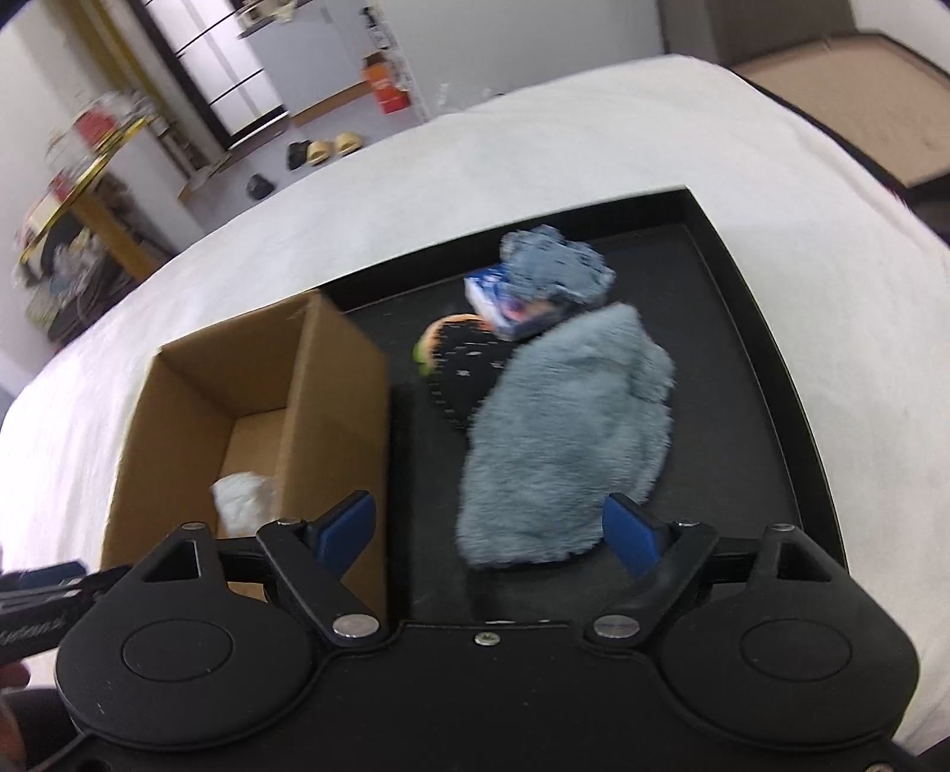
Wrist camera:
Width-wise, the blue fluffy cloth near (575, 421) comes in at 0.09 m.
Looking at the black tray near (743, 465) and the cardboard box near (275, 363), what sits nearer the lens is the black tray.
